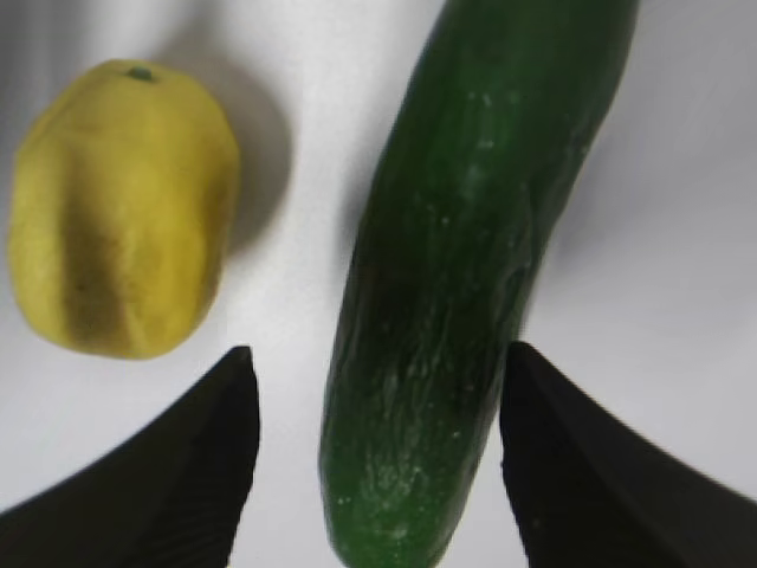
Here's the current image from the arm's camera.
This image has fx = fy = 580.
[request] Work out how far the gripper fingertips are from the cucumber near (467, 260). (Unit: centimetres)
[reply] 3.5
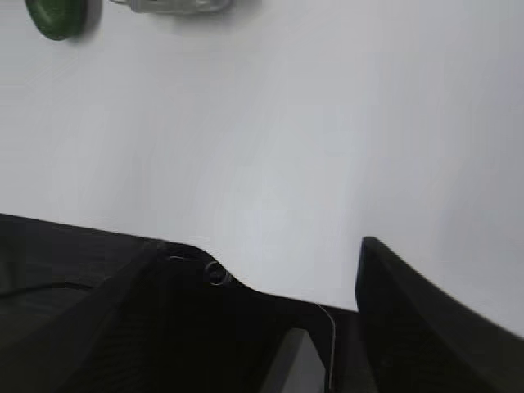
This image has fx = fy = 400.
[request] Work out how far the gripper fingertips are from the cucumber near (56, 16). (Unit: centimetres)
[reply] 29.4
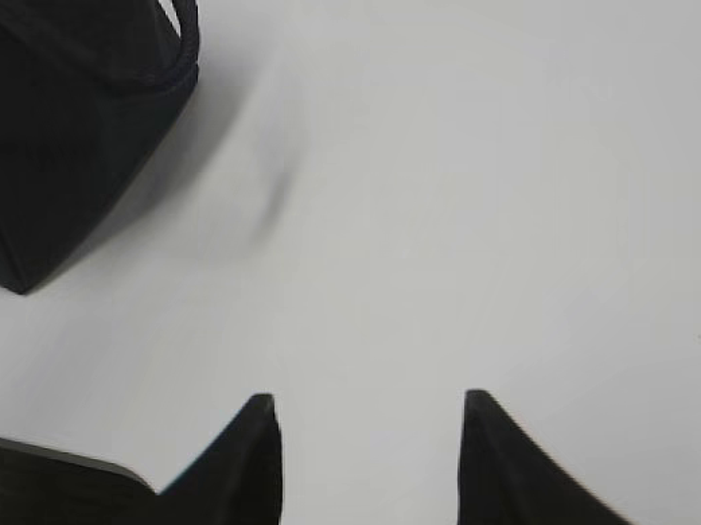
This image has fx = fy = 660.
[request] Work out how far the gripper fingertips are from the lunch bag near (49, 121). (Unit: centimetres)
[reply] 34.1
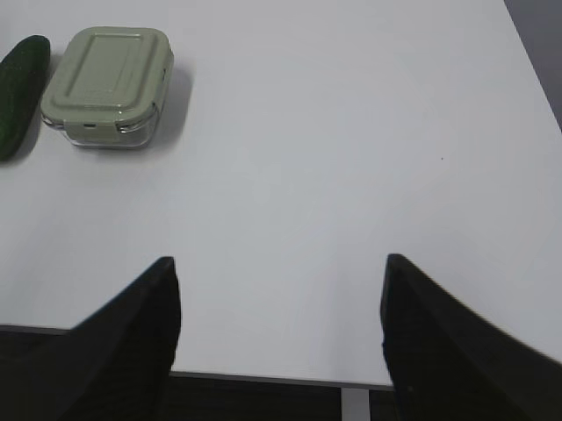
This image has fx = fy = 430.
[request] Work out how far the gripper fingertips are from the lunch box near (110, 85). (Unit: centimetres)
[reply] 35.9
